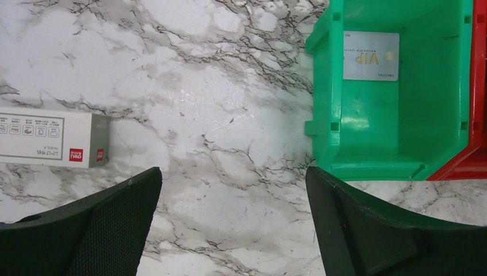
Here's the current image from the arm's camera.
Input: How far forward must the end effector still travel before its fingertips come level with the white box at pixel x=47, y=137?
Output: approximately 0.074 meters
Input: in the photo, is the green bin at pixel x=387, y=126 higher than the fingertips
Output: yes
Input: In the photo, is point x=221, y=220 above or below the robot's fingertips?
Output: below
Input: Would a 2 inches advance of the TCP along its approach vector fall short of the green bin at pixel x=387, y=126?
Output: yes
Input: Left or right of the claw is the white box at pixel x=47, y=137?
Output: left
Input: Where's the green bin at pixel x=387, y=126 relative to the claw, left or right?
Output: right
